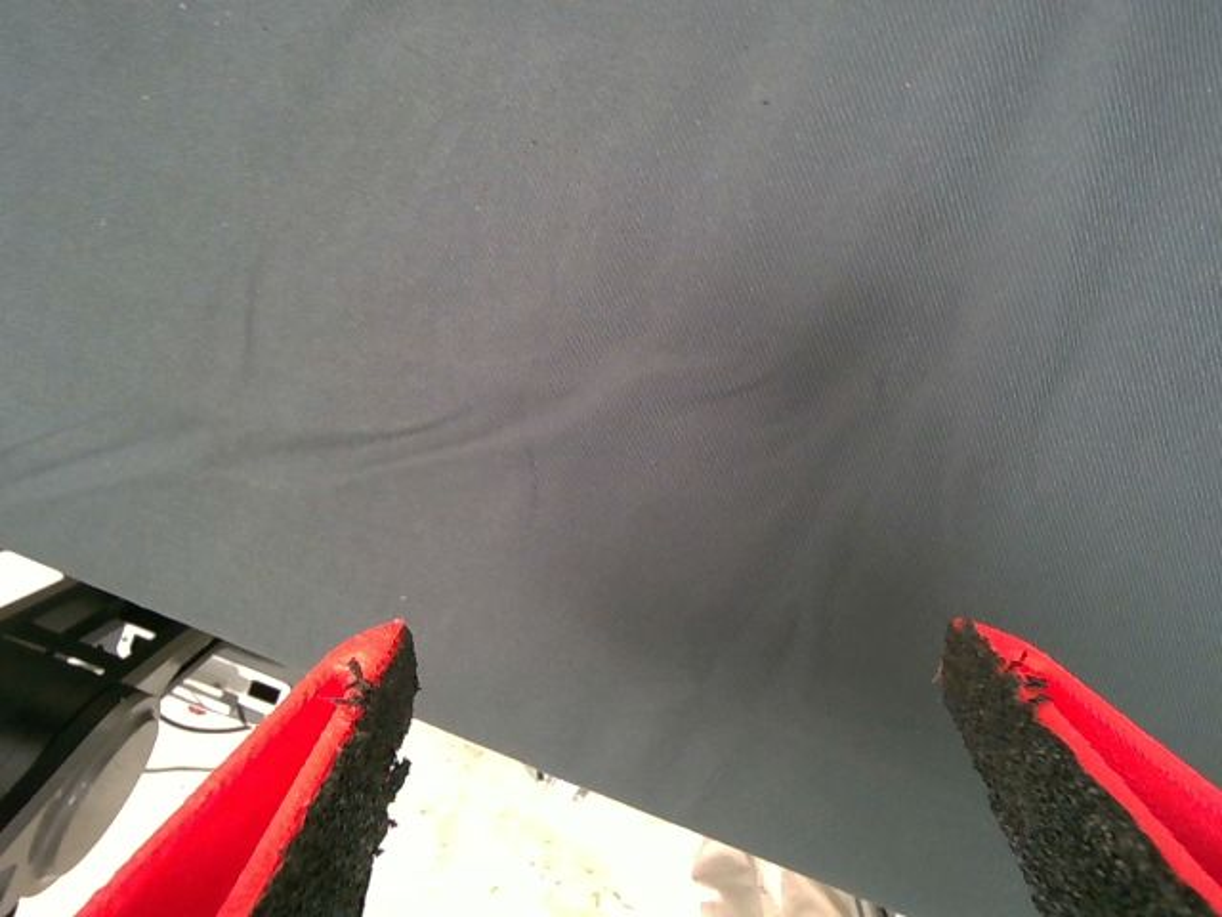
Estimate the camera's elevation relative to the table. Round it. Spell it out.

seventeen centimetres

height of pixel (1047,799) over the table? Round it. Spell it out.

eleven centimetres

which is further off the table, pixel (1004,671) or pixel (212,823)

pixel (212,823)

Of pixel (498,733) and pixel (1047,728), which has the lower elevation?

pixel (498,733)

